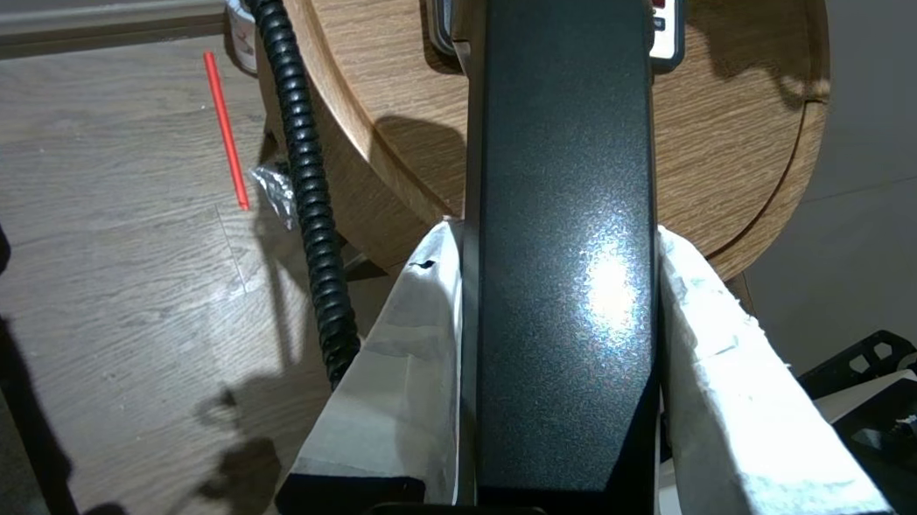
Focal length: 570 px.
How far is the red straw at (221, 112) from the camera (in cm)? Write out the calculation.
Physical size ≈ 24.0 cm
Endpoints: (207, 51), (244, 210)
Size in pixels = √((244 - 207)² + (210 - 51)²) = 163 px
Depth = focal length × physical size / size in pixels = 570 × 24.0 / 163 = 83.9 cm
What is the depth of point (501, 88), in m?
0.106
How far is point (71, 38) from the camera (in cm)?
71.7
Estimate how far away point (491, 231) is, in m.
0.100
